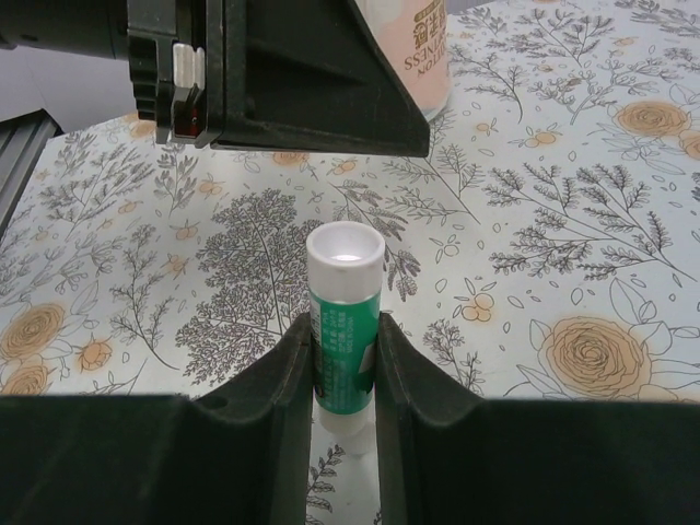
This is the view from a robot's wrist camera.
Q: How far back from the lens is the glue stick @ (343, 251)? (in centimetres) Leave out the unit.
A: 10.4
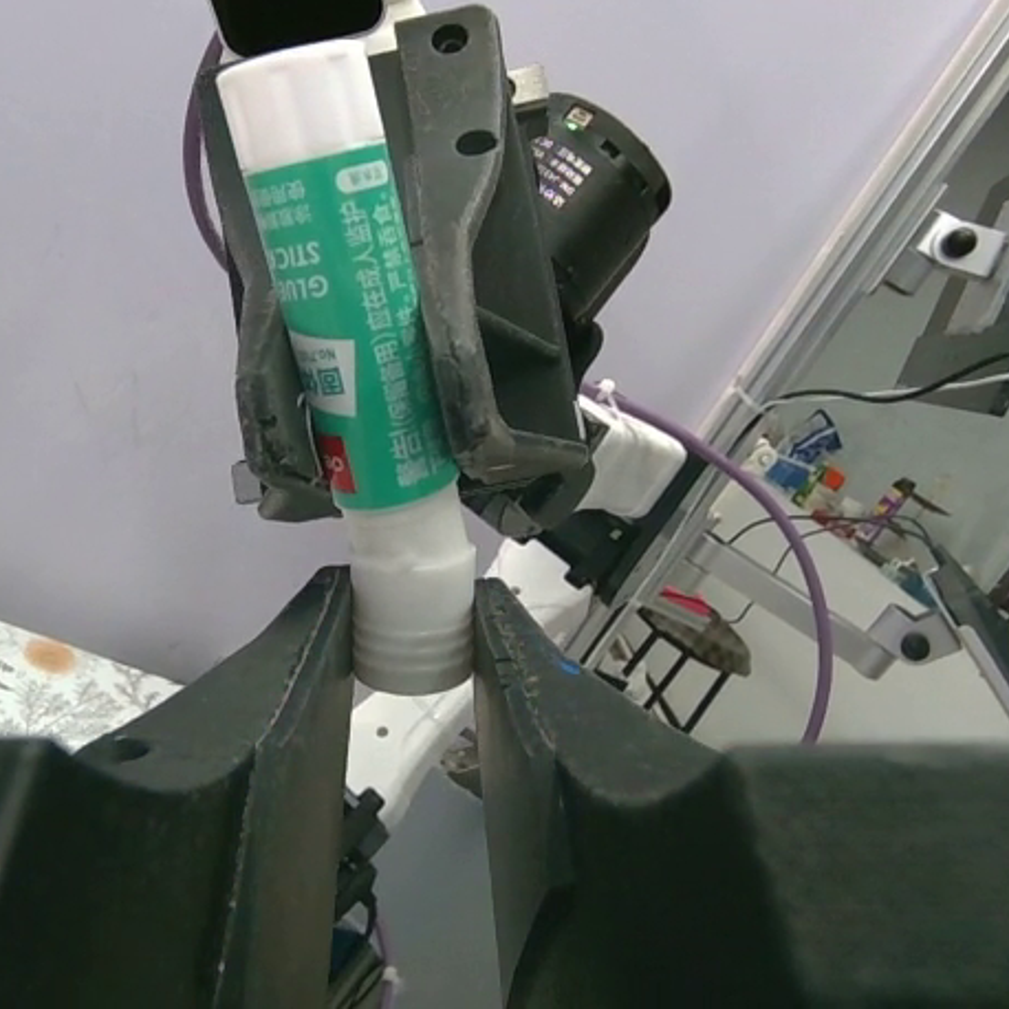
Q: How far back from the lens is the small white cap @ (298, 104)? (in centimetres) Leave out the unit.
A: 10.5
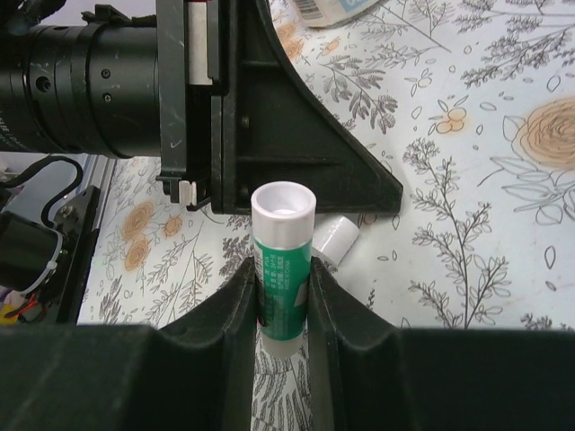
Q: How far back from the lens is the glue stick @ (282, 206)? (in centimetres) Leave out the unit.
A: 10.6
